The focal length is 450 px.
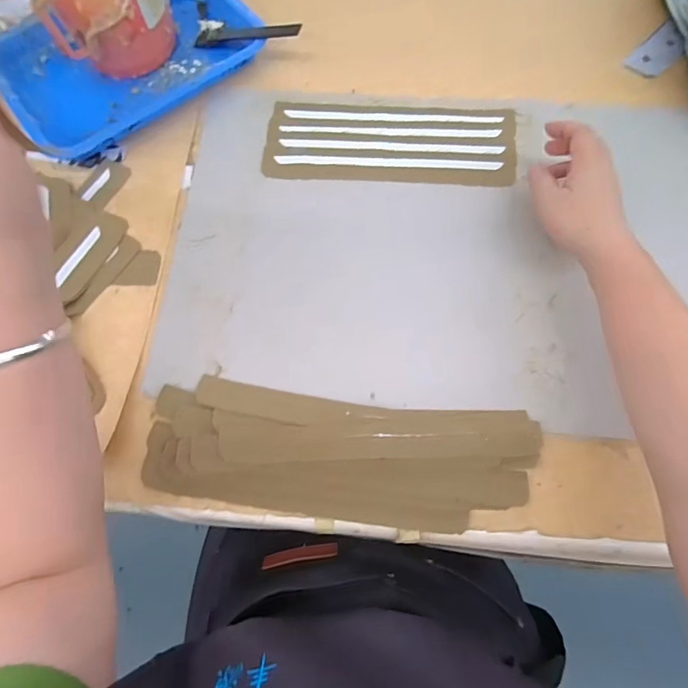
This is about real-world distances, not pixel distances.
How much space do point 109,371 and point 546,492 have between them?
1.261ft

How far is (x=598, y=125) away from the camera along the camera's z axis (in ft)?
1.584

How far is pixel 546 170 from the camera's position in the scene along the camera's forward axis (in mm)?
405

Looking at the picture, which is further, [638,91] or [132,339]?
[638,91]

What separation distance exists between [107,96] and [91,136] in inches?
2.31

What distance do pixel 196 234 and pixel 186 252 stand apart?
2.3cm

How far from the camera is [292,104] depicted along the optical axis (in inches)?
19.59

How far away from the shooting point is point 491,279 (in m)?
0.425

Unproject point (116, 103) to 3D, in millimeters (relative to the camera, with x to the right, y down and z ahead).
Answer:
(-260, -274, 499)

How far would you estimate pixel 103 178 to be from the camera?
46.7cm

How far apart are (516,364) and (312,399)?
0.181m

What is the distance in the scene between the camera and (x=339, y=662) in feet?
0.796

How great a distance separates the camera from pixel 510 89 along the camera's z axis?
0.519 meters

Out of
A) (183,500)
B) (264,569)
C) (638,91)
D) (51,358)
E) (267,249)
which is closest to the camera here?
(51,358)

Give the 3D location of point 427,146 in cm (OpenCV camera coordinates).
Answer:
(8.9, -21.1, 48.4)

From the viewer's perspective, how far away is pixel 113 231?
1.458ft

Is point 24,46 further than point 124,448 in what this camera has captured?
Yes

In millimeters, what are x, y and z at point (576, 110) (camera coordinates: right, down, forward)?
(246, -249, 489)

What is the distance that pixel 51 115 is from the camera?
18.90 inches

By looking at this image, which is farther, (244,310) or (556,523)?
(244,310)

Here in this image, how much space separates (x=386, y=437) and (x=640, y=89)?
0.478 meters

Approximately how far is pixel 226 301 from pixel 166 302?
58 millimetres

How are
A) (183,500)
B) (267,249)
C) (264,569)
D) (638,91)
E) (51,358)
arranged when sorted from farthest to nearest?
(638,91)
(267,249)
(264,569)
(183,500)
(51,358)
